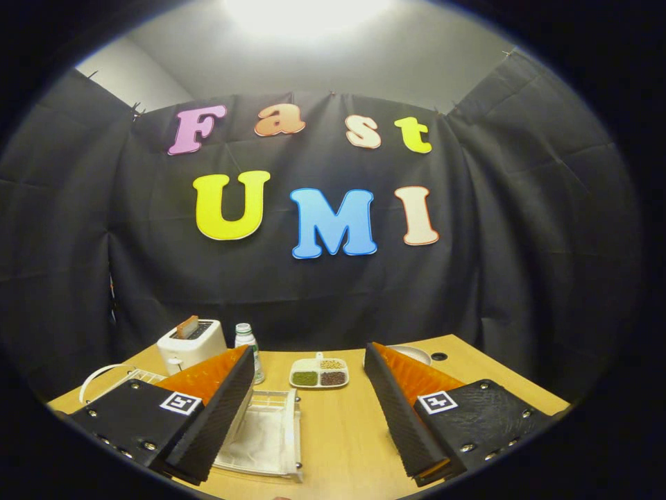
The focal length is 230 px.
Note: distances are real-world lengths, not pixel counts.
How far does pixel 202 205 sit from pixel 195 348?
671 millimetres

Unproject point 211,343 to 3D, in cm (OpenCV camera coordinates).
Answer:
(-29.6, 26.3, 45.7)

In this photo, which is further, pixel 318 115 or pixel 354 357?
pixel 318 115

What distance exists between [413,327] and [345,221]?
23.66 inches

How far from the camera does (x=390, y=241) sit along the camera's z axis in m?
0.95

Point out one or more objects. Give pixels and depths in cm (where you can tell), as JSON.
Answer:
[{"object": "wooden table", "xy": [343, 430]}, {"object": "white wire dish rack", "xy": [132, 378]}, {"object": "small bottle", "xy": [245, 340], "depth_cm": 44.9}, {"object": "white round dish", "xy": [411, 353]}, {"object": "white mesh basket", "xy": [267, 433]}, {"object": "white toaster", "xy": [190, 344], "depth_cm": 37.7}]

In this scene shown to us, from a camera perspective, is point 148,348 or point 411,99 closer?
point 148,348

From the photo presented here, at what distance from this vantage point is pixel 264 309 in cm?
82.3

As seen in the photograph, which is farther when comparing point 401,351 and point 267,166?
point 267,166

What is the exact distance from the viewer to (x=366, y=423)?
1.006ft

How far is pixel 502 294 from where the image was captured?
828 millimetres

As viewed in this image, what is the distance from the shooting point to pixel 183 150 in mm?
804

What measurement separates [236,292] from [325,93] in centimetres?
127.0

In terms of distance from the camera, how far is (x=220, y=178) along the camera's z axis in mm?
834

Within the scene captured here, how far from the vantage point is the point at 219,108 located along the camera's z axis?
33.87 inches

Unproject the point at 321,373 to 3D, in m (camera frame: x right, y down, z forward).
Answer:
(-0.024, 0.370, 0.516)

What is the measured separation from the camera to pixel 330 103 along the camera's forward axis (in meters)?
0.99

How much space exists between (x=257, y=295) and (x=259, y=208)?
0.39 m
